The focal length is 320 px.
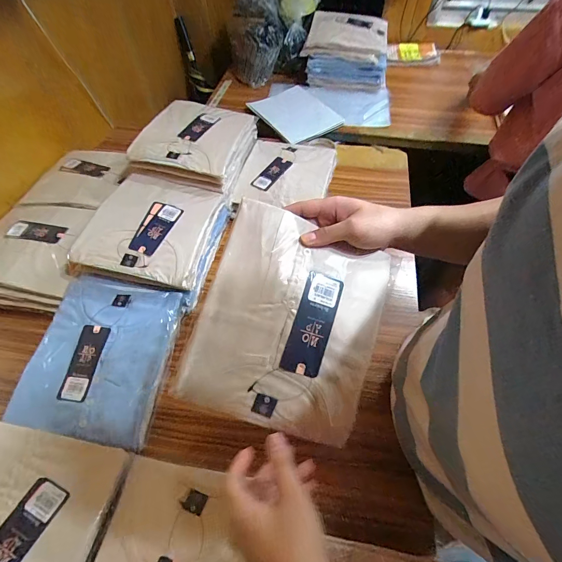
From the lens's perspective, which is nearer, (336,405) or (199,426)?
(336,405)

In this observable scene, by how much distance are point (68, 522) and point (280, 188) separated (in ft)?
2.194

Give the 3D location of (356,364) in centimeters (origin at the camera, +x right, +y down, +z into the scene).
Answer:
(9.1, 10.1, 39.0)

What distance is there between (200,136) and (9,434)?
2.047 feet

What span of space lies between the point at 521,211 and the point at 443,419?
0.210 metres

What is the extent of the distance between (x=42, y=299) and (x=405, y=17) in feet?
4.885

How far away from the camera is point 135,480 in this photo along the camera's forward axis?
432 mm

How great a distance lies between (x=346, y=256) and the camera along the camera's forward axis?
405 mm

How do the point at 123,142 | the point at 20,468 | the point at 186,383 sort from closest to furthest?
the point at 186,383 < the point at 20,468 < the point at 123,142

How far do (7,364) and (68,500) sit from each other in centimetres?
31.6

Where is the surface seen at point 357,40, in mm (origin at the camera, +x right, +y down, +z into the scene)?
(248, -773, 1043)

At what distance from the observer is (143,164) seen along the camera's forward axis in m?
0.669

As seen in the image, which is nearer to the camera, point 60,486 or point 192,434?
point 60,486

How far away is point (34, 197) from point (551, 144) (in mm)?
882

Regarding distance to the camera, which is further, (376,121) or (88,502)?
(376,121)

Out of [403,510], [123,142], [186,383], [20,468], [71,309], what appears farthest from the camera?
[123,142]

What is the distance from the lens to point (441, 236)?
0.434m

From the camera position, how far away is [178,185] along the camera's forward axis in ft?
2.240

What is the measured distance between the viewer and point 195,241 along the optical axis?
606 mm

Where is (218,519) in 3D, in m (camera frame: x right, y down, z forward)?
(-0.080, 0.305, 0.414)

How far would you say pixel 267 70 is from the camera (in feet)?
3.711

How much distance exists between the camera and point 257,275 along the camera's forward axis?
385 mm

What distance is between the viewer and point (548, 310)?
20.9 cm
